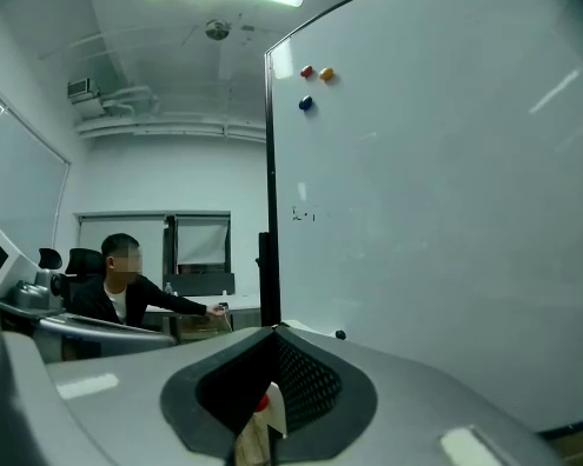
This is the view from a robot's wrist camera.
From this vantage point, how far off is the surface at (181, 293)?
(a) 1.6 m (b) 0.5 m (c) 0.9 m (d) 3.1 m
(a)
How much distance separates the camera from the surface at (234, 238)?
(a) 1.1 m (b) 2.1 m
(b)
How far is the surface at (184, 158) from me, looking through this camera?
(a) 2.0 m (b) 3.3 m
(a)
